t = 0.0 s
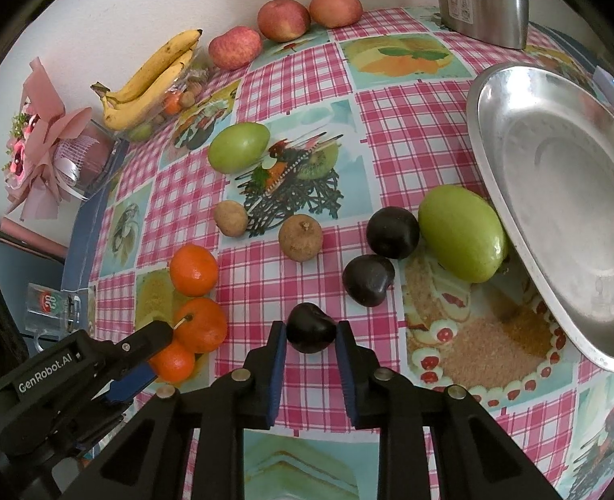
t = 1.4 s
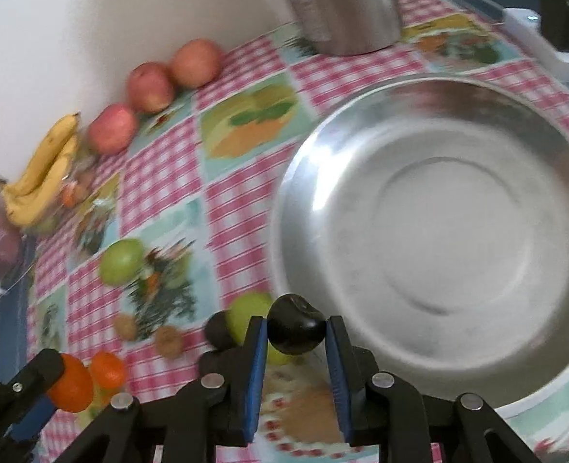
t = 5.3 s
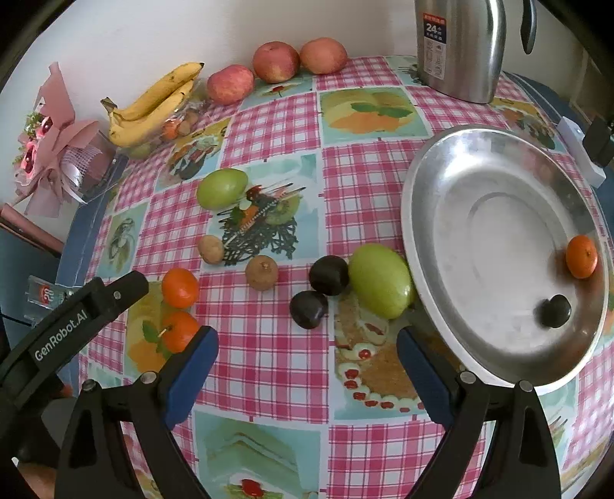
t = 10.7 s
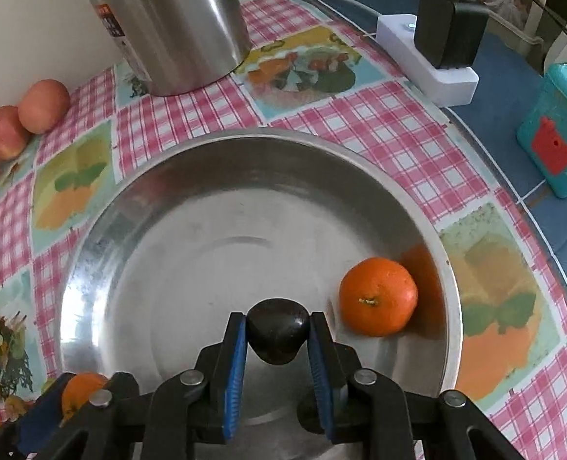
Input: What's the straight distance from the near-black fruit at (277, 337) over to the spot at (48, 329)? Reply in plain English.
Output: About 20.8 centimetres apart.
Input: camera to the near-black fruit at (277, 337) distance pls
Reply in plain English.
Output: Somewhere near 10.7 centimetres.
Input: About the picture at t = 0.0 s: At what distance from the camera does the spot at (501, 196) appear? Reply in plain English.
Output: 8.8 centimetres, roughly.
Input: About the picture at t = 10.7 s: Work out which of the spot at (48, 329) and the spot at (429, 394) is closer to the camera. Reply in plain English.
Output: The spot at (429, 394) is closer.
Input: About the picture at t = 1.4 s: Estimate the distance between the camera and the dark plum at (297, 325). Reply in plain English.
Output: It's about 11.5 centimetres away.
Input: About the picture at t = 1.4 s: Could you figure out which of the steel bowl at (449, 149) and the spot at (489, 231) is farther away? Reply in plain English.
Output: The steel bowl at (449, 149), I'd say.
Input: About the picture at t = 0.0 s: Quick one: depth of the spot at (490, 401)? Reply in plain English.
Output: About 8.5 centimetres from the camera.
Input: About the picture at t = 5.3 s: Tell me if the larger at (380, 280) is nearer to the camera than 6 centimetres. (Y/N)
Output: N
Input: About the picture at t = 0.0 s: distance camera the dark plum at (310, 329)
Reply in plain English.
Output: Somewhere near 11.7 centimetres.
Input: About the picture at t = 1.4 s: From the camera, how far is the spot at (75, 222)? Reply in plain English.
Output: Depth: 36.5 centimetres.
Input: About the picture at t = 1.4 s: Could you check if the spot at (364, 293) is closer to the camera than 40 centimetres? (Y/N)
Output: Y
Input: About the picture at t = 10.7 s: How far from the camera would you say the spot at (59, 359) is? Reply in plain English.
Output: Looks like 13.6 centimetres.
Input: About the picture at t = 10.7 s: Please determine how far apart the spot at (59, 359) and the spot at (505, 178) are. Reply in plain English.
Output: Best guess: 33.4 centimetres.
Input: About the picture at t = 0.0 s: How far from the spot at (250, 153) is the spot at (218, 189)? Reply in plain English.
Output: Around 4.8 centimetres.
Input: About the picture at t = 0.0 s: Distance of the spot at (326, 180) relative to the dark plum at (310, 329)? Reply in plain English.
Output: Roughly 9.9 centimetres in a straight line.
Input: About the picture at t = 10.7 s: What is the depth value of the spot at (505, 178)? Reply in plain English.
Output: 17.8 centimetres.
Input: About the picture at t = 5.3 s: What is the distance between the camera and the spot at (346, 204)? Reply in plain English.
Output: Around 19.3 centimetres.
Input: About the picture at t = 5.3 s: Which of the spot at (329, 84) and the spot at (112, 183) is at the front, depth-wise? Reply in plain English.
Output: The spot at (329, 84), it seems.
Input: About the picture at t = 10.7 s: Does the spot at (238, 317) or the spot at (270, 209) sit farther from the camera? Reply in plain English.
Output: It's the spot at (270, 209).
